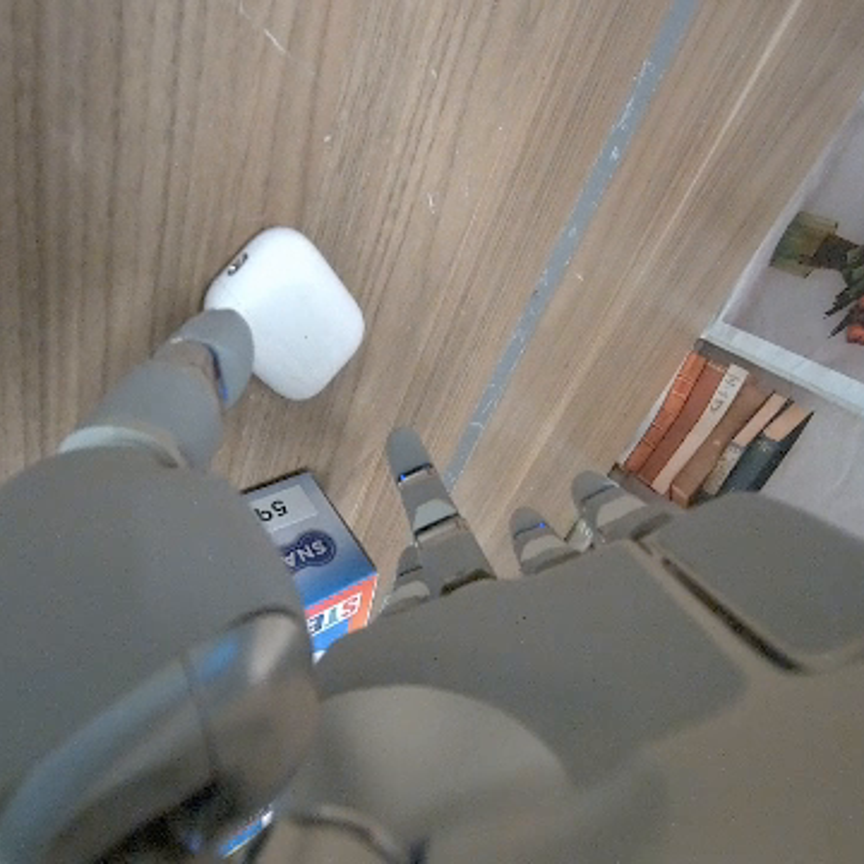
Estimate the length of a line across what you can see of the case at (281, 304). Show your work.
Physical size ~ 5.2 cm
Edges: (241, 253), (334, 372)
Apparent size = sqrt((334 - 241)**2 + (372 - 253)**2) = 151 px
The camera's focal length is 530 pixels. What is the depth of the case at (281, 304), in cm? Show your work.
Depth = focal length * physical size / apparent size = 530 * 5.2 / 151 = 18.3 cm
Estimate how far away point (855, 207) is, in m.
0.397
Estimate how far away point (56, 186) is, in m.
0.138
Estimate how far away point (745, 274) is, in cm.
45.0
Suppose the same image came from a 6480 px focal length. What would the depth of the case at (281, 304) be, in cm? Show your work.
Depth = focal length * physical size / apparent size = 6480 * 5.2 / 151 = 223.2 cm
